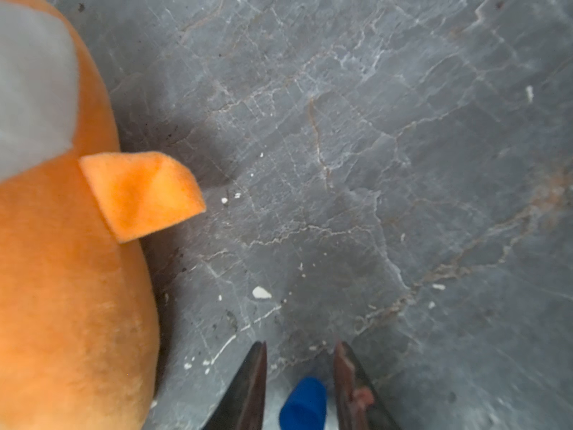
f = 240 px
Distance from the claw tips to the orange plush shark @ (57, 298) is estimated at 8.4 centimeters.
